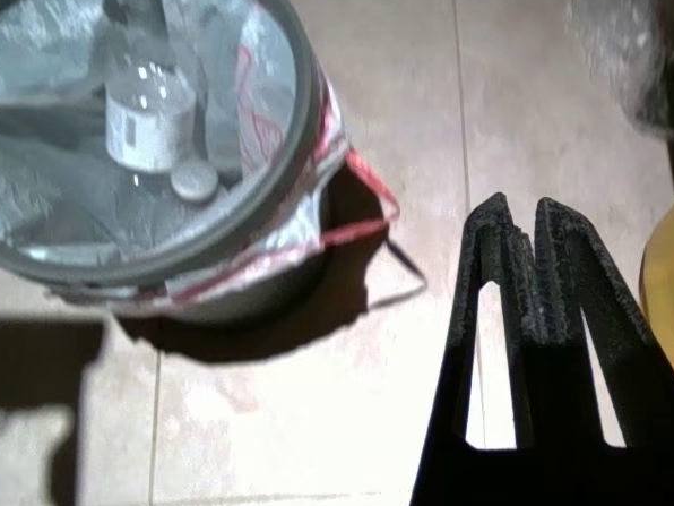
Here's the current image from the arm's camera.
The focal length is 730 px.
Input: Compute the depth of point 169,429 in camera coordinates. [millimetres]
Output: 740 mm
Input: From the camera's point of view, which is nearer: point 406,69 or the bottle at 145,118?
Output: the bottle at 145,118
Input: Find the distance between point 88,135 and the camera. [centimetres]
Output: 60.9 cm
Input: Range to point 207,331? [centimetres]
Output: 75.0 cm
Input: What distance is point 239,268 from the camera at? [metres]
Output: 0.500 m
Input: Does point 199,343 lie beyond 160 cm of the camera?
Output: no
